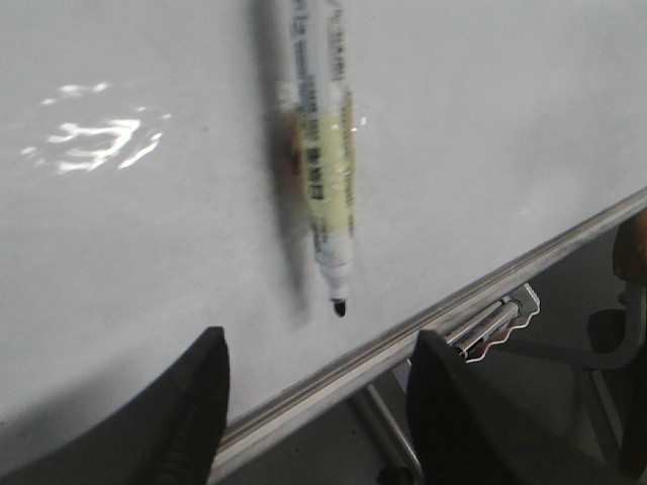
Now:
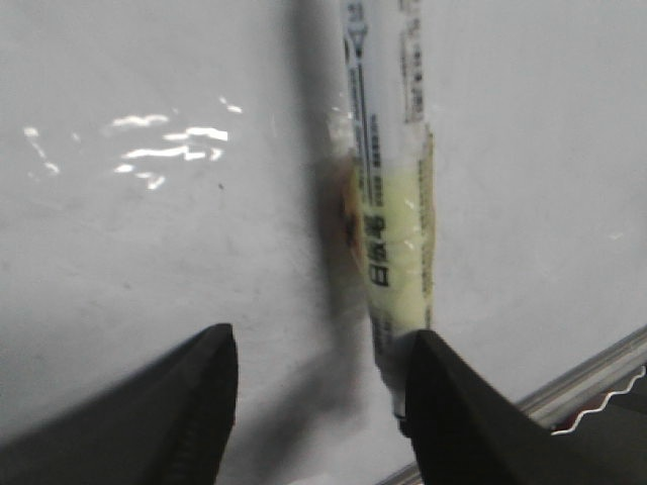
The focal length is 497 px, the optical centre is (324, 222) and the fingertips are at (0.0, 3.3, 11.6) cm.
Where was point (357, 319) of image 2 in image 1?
[302, 236]
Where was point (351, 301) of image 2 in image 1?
[297, 221]
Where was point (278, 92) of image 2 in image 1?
[243, 61]
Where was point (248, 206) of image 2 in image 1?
[223, 145]
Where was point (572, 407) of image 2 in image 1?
[467, 315]
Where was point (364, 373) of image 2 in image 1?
[309, 278]
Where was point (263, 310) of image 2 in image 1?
[234, 225]
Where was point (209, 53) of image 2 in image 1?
[197, 32]
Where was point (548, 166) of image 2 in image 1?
[439, 123]
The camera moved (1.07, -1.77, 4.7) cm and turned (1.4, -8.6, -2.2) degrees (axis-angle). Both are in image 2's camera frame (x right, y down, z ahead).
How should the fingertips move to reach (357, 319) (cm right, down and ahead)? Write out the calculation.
Match in image 1: (302, 236)
Lens distortion: small
Corrected for the turn = (302, 236) rotated by (-1.4, 8.6, 2.2) degrees = (376, 249)
Shift in y = 249 - 319 = -70 px
Pixels from centre = 249 - 222 = 27 px
Depth = (focal length * move down - pixels from centre * move ahead) / shift = (497 * (-1.77) - 27 * 4.7) / (-70) = (-879.69 - 126.9) / (-70) = -1006.59 / (-70) = 14.4 cm
Right of the camera = (x - centre x) * depth / focal length = (357 - 324) * 14.4 / 497 = 1.0 cm
Down from the camera = (y - centre y) * depth / focal length = (319 - 222) * 14.4 / 497 = 2.8 cm
From the fingertips = (right, down, depth) - fingertips = (1.0, 2.8, 14.4) - (0.0, 3.3, 11.6) = (1.0, -0.5, 2.8) cm
Between the fingers? no
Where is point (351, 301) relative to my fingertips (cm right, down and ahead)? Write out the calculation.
Match in image 1: (297, 221)
Lens distortion: small
Corrected for the turn = (297, 221) rotated by (-1.4, 8.6, 2.2) degrees = (372, 234)
Shift in y = 234 - 301 = -67 px
Pixels from centre = 234 - 222 = 12 px
Depth = (focal length * move down - pixels from centre * move ahead) / shift = (497 * (-1.77) - 12 * 4.7) / (-67) = (-879.69 - 56.4) / (-67) = -936.09 / (-67) = 14.0 cm
Right of the camera = (x - centre x) * depth / focal length = (351 - 324) * 14.0 / 497 = 0.8 cm
Down from the camera = (y - centre y) * depth / focal length = (301 - 222) * 14.0 / 497 = 2.2 cm
From the fingertips = (right, down, depth) - fingertips = (0.8, 2.2, 14.0) - (0.0, 3.3, 11.6) = (0.8, -1.1, 2.4) cm
Between the fingers? no
